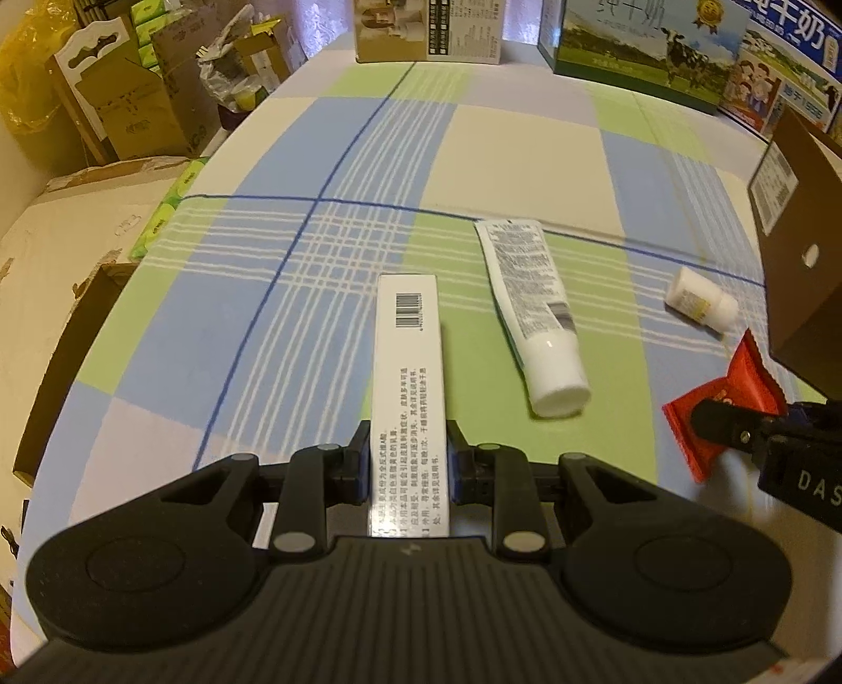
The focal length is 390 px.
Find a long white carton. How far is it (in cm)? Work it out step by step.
Location: (408, 379)
Endpoints: (371, 405), (444, 405)
Apparent size = 444 − 371 = 73 px
Real size ≈ 2.6 cm
Depth = focal length × real size / apparent size = 390 × 2.6 / 73 = 13.9 cm
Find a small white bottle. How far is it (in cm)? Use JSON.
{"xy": [703, 300], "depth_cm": 19.0}
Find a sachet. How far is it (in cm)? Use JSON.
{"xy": [748, 379], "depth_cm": 13.1}
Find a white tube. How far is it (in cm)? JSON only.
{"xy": [532, 311], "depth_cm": 18.7}
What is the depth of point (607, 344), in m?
0.198
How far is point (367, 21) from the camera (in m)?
0.357
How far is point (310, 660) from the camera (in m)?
0.036
